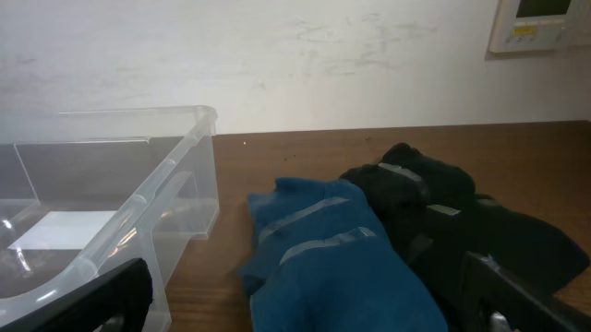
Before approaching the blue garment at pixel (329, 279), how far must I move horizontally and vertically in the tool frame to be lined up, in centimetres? The gripper should go 2.4 cm right and 8.3 cm down.
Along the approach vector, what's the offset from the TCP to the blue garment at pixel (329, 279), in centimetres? Estimated 7.9 cm.
